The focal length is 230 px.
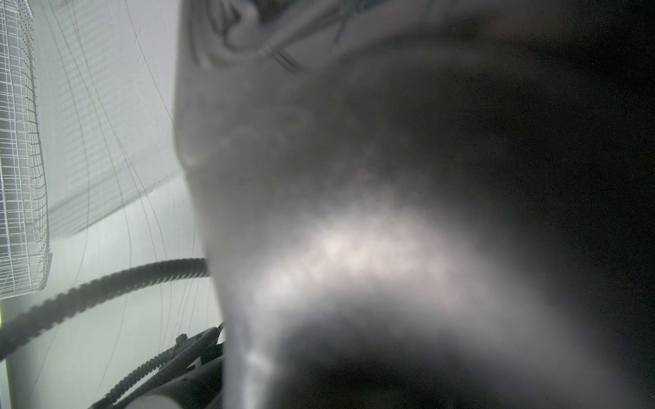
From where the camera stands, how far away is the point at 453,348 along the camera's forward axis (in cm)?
5.3

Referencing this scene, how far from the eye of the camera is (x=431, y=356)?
2.20 inches

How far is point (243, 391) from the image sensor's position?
0.086 m

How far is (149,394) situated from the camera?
2.98 inches
